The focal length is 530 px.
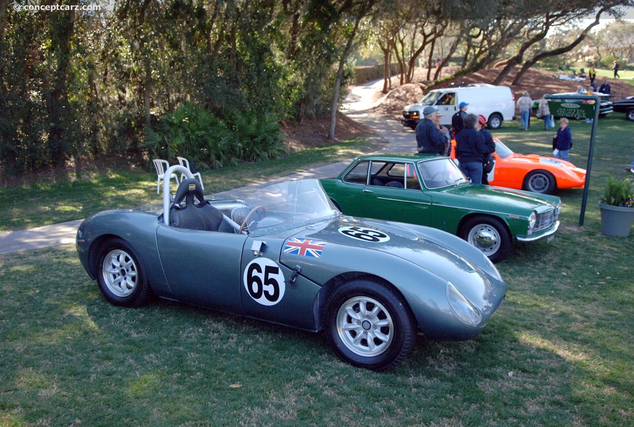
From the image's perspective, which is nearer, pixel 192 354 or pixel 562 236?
pixel 192 354

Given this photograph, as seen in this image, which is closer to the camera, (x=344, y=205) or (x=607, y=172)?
(x=344, y=205)

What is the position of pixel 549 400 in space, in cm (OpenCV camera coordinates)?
(162, 130, 366)

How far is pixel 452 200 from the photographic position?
7152 mm

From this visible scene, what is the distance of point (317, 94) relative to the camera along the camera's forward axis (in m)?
22.6

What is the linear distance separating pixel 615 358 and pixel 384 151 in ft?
46.9

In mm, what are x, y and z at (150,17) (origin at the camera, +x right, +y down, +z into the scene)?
(-4973, -5880, 15727)

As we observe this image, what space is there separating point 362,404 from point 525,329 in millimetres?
2117

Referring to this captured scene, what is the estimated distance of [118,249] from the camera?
5.20 m

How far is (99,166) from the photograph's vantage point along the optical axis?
1498cm

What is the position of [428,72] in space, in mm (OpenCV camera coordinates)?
(8528, -10809, 40344)

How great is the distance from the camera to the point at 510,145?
19281mm

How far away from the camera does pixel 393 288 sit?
393cm

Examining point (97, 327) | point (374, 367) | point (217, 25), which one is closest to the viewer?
point (374, 367)

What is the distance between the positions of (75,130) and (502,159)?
35.1 ft

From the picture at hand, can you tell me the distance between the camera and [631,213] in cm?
802

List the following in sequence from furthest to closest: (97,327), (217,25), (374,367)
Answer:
1. (217,25)
2. (97,327)
3. (374,367)

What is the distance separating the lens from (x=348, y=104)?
119 feet

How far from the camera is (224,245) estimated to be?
4590 mm

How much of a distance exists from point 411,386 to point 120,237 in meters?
3.09

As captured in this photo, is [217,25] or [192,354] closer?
[192,354]

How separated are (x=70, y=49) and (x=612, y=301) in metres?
13.7

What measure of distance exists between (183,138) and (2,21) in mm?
5112
